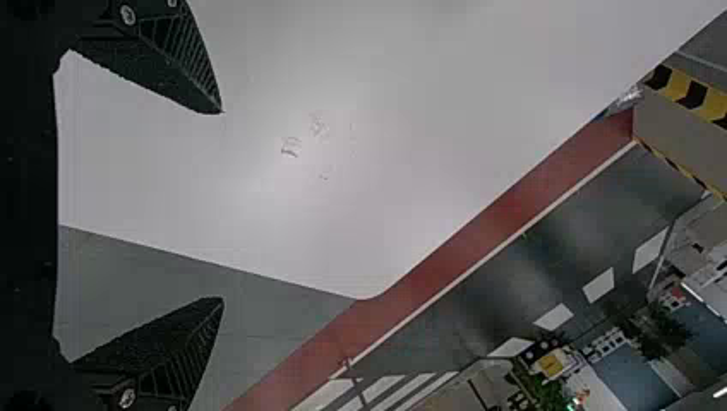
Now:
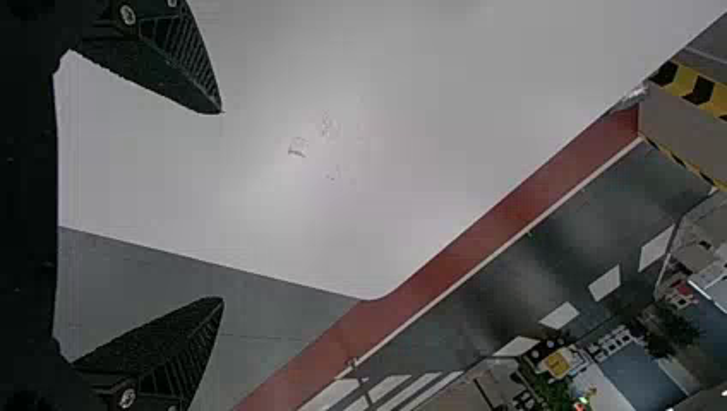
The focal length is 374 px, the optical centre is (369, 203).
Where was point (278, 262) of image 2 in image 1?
[272, 261]
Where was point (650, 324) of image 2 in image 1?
[644, 326]
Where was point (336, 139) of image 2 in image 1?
[330, 139]
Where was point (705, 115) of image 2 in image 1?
[698, 119]
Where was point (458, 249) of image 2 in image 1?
[453, 249]
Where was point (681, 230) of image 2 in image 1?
[674, 233]
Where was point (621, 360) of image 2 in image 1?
[614, 361]
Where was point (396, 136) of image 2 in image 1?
[390, 136]
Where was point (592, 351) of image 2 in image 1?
[586, 353]
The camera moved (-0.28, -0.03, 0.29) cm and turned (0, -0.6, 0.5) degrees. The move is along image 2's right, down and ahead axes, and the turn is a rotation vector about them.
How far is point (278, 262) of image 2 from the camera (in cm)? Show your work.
In image 1: (272, 261)
Lens distortion: small
Without the rotation = (272, 261) rotated by (0, 0.6, -0.5) degrees = (277, 262)
Disparity in x = 277 - 278 = -1 px, too small to triangulate
Depth ≈ 39.6 cm
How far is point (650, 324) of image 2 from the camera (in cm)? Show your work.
In image 1: (644, 326)
Lens distortion: small
Without the rotation = (644, 326) rotated by (0, 0.6, -0.5) degrees = (651, 325)
Disparity in x = 651 - 650 = 1 px, too small to triangulate
Depth ≈ 1193.9 cm
